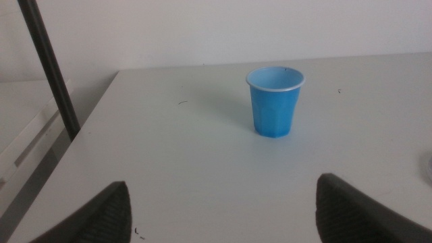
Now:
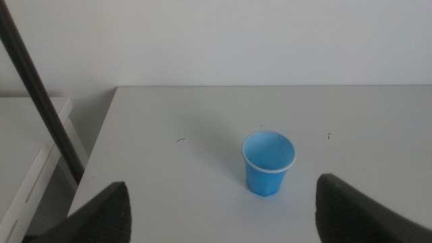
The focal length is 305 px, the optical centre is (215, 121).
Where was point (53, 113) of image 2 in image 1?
[50, 59]
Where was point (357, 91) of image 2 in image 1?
[362, 60]
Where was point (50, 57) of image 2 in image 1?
[53, 39]
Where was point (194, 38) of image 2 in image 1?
[194, 10]
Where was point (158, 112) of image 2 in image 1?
[160, 85]
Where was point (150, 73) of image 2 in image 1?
[152, 53]
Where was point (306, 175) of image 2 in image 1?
[318, 120]
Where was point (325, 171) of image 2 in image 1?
[339, 116]
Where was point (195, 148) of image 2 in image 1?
[198, 107]
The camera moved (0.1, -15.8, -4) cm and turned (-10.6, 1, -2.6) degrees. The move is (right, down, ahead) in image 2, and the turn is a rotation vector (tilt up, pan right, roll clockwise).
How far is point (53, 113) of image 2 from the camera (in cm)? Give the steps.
In image 1: (50, 59)
Lens distortion: small
Corrected for the turn = (50, 59) rotated by (10.6, -1, 2.6) degrees = (37, -12)
Shift in y = -12 − 113 = -125 px
Pixels from centre = -12 − 121 = -133 px
Depth = (focal length × move down − pixels from centre × move ahead) / shift = (305 × (-15.8) − (-133) × (-4)) / (-125) = (-4819 − 532) / (-125) = -5351 / (-125) = 42.8 cm
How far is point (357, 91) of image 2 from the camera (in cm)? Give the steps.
In image 1: (362, 60)
Lens distortion: small
Corrected for the turn = (362, 60) rotated by (10.6, -1, 2.6) degrees = (367, 6)
Shift in y = 6 − 91 = -85 px
Pixels from centre = 6 − 121 = -115 px
Depth = (focal length × move down − pixels from centre × move ahead) / shift = (305 × (-15.8) − (-115) × (-4)) / (-85) = (-4819 − 460) / (-85) = -5279 / (-85) = 62.1 cm
